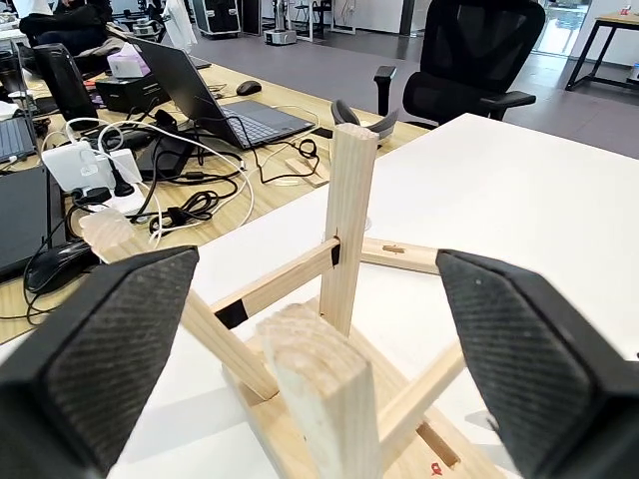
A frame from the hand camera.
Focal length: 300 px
Which is farther out, the white power brick at column 72, row 161 or the mouse at column 249, row 89? Tell me briefly.
Looks like the mouse.
Which is farther out, pixel column 187, row 252 or the wooden desk at column 290, row 95? Tell me briefly.
Looks like the wooden desk at column 290, row 95.
Which is farther out, pixel column 98, row 181 or pixel column 231, row 435? Tell me briefly.
Looks like pixel column 98, row 181.
Which is farther out, pixel column 509, row 190 or pixel column 435, row 427? Tell me briefly.
Looks like pixel column 509, row 190.
How far off is pixel column 110, row 205 from whoever took this picture? Tell me briefly.
Close to 54.7 centimeters.
How far is pixel column 68, row 195 from where the picture was taken? Tell me briefly.
59.5 centimeters, roughly.
